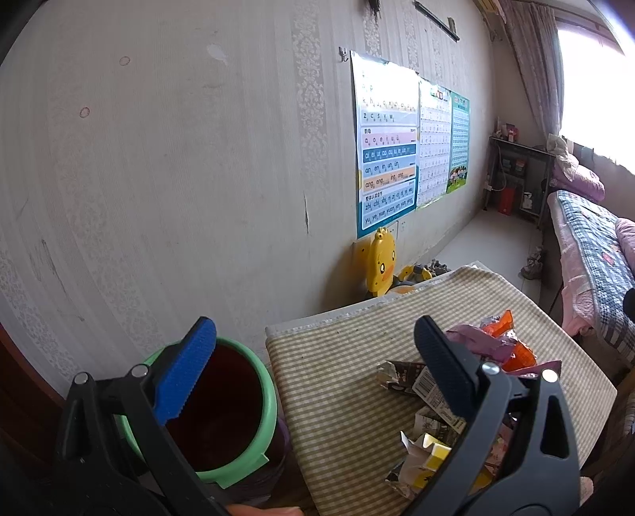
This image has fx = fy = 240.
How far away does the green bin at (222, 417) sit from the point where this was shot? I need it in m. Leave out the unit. 0.38
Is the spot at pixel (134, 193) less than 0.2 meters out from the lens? No
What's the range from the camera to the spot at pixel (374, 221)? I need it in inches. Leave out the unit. 32
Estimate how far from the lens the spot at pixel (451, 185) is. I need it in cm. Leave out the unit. 123
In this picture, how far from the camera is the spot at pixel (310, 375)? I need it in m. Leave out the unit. 0.32
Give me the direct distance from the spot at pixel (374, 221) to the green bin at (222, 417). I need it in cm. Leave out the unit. 73
